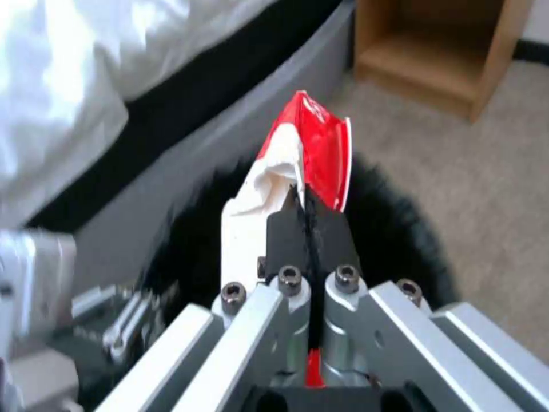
Q1. Is it the case that the spot at (477, 258) is closer to the camera than the spot at (442, 161)?
A1. Yes

Q2. What's the straight distance from the spot at (442, 161) over to the spot at (103, 338)?
A2. About 82.0 cm

Q3. Compute the depth of the spot at (287, 224) in camera coordinates.
A3. About 12.1 cm

Q4. the camera and the spot at (67, 55) more than 32 cm apart?
A4. Yes

Q5. farther from camera: the spot at (309, 197) than the spot at (103, 338)?
A5. No

